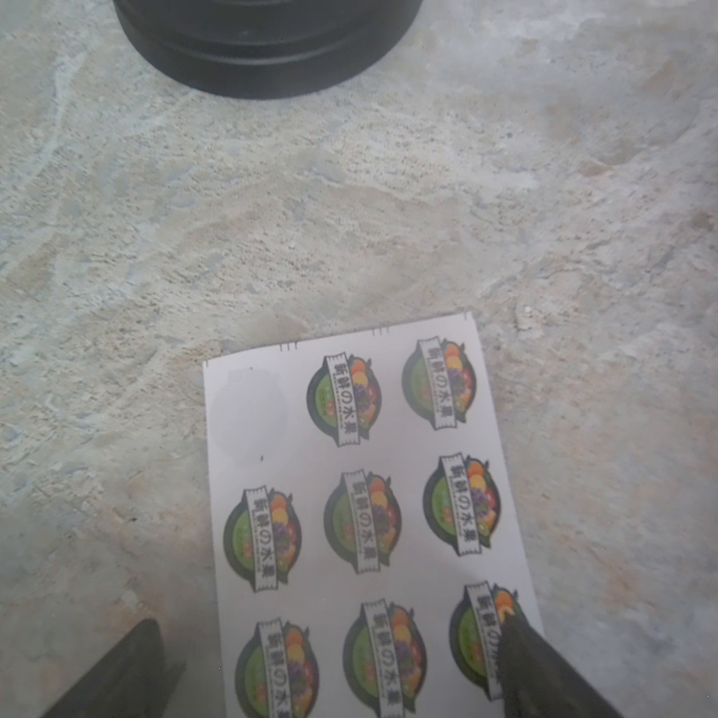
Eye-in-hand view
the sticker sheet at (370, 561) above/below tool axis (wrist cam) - up by 1.1 cm
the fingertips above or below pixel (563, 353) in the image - below
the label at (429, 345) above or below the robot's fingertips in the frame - above
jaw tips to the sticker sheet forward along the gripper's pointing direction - 0.8 cm
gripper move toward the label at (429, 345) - right by 2.6 cm; up by 4.8 cm; forward by 4.4 cm
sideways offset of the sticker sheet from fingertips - right by 0.9 cm
